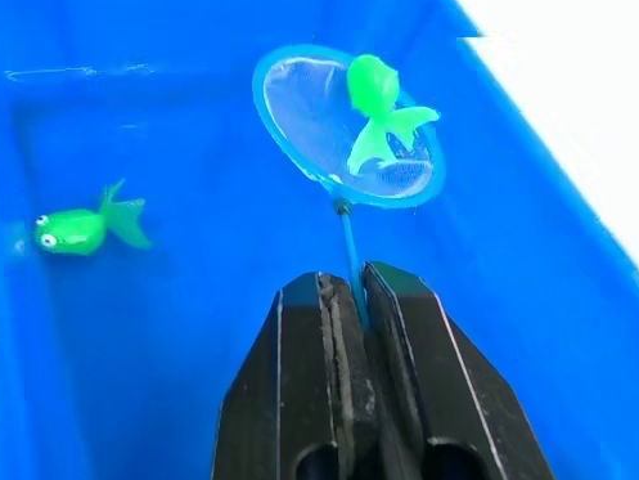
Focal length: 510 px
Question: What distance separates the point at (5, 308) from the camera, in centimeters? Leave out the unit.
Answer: 10.6

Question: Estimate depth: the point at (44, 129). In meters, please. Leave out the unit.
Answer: 0.192

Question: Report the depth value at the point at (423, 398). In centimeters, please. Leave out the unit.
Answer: 6.0

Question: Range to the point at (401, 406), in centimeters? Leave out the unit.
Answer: 6.2

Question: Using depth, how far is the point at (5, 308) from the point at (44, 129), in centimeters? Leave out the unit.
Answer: 11.0

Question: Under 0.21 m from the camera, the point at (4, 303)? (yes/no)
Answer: Yes

